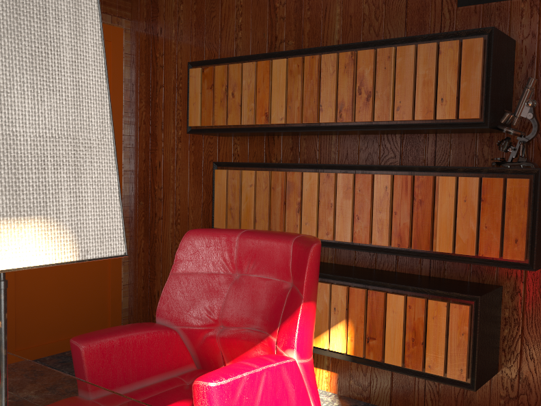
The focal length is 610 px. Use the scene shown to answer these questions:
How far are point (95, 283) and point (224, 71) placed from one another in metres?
1.71

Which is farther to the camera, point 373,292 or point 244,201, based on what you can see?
point 244,201

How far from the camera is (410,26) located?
286 centimetres

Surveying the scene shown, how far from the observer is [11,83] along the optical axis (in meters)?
0.50

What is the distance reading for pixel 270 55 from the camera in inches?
118

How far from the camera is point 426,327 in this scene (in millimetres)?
2552

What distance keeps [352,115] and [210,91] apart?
2.86 feet

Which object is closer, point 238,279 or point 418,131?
point 238,279

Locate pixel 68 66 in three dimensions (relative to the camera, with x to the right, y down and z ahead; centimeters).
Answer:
(-18, -12, 54)

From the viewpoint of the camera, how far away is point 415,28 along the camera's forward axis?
285cm

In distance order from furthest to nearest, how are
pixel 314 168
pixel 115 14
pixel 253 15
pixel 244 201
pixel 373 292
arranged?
pixel 115 14 > pixel 253 15 > pixel 244 201 > pixel 314 168 > pixel 373 292

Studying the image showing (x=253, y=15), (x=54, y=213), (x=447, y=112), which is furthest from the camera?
(x=253, y=15)

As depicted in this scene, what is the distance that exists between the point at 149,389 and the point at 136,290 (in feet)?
7.42

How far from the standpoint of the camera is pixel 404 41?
2.57 meters

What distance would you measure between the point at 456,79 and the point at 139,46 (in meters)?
2.32

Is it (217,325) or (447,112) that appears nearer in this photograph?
(217,325)

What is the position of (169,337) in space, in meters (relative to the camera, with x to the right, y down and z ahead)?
(-0.34, 0.45, 2.03)

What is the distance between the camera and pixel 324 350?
9.42 ft

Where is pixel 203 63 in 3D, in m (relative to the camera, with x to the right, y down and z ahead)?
(-0.36, -0.75, 3.27)

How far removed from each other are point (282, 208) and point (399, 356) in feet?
2.89

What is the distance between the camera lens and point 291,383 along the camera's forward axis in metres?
1.71

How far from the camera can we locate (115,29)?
3967 mm

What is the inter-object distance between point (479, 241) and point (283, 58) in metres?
1.28
